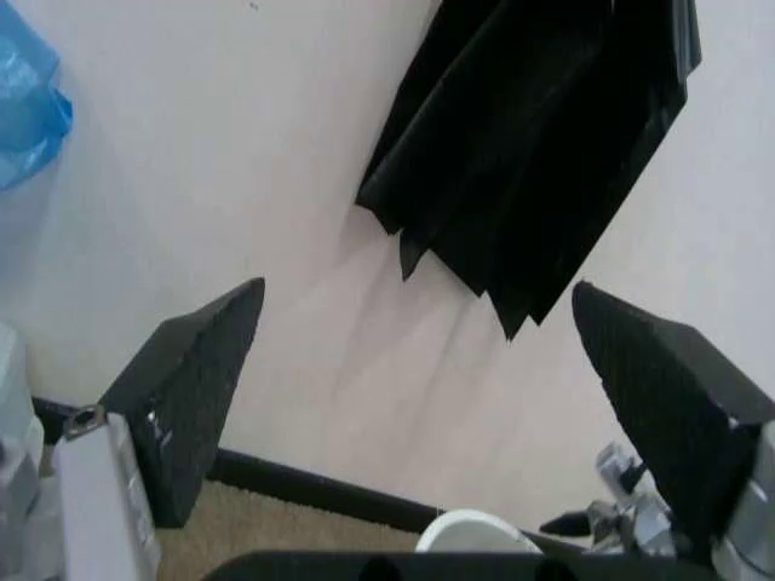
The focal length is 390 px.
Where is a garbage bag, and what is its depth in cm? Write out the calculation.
Position in the image: (534, 109)
Opposite edges: (414, 61), (631, 186)
Apparent size = sqrt((631 - 414)**2 + (186 - 61)**2) = 250 px
Physical size ~ 28.4 cm
Depth = focal length * physical size / apparent size = 390 * 28.4 / 250 = 44.3 cm
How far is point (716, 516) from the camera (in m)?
0.077
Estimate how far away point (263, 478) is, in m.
0.653
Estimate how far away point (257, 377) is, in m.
0.584
